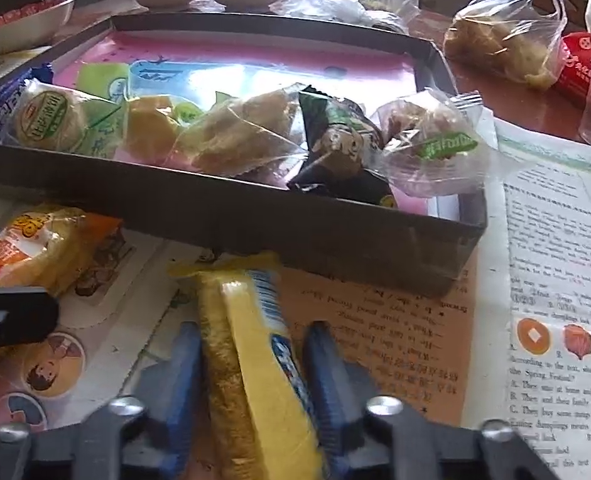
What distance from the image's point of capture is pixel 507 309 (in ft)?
0.477

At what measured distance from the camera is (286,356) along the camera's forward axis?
10.5 centimetres

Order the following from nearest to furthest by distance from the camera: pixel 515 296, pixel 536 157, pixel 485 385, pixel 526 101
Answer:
pixel 485 385
pixel 515 296
pixel 536 157
pixel 526 101

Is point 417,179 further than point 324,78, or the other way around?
point 324,78

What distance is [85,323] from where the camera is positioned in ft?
0.417

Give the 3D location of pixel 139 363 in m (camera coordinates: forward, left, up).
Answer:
(0.120, 0.053, -0.043)

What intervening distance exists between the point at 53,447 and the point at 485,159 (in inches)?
5.71

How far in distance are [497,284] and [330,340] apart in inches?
3.51

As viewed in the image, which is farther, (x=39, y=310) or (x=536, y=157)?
(x=536, y=157)

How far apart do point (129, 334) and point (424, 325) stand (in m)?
0.110

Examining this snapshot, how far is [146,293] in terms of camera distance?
0.140 meters

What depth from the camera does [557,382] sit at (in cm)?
12.3

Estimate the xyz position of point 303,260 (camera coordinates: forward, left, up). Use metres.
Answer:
(0.148, -0.003, -0.008)

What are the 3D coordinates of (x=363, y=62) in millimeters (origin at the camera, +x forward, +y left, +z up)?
(280, -57, 140)

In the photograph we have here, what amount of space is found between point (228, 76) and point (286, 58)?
0.056m

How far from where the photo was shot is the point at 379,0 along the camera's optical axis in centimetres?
42.1

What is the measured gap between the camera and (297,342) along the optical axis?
132 mm

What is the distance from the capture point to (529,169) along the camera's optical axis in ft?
0.745

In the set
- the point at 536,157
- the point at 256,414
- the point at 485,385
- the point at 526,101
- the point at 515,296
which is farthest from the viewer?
the point at 526,101

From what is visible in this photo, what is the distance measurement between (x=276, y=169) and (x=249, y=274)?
0.137 feet

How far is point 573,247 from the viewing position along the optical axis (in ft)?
0.584

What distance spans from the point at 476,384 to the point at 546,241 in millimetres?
104

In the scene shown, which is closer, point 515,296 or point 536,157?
point 515,296
